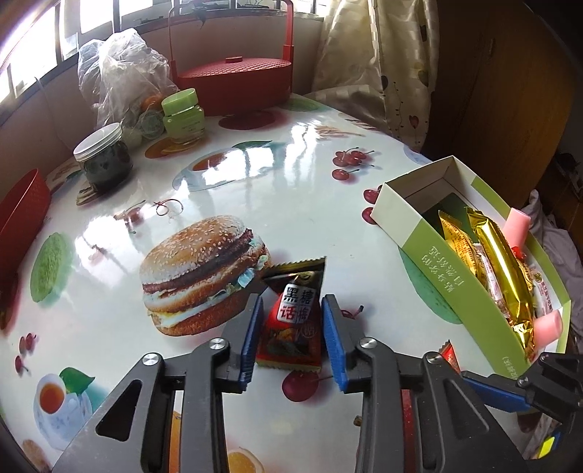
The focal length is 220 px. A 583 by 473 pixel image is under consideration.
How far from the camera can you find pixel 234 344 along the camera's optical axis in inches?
3.05

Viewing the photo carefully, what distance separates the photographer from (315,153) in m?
0.228

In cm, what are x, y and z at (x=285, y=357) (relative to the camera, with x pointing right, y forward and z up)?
(-0.2, 10.4, -5.8)

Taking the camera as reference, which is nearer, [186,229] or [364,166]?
[186,229]

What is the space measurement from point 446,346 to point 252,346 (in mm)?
110

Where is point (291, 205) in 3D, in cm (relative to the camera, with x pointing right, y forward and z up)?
(0.1, 17.9, 3.1)

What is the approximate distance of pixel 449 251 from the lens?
11.5 cm

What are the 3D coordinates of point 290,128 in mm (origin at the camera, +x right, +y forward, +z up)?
(1, 266, 153)

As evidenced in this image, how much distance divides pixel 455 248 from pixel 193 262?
196 mm

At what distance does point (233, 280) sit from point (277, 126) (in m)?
0.226

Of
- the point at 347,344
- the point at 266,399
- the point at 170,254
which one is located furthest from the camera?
the point at 170,254

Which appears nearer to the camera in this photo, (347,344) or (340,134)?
(347,344)

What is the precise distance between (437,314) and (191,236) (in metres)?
0.187

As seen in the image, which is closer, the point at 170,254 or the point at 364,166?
the point at 170,254

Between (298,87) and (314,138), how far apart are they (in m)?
0.450

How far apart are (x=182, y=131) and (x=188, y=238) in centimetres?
17.1

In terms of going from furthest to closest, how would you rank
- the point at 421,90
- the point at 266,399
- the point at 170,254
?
the point at 421,90 > the point at 170,254 > the point at 266,399

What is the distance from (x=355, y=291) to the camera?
0.137 metres

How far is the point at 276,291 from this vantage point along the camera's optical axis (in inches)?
4.54

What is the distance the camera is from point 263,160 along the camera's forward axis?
0.217 meters

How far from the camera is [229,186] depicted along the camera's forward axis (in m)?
0.191

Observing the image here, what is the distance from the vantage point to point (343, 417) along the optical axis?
9.1cm

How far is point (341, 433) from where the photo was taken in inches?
3.36
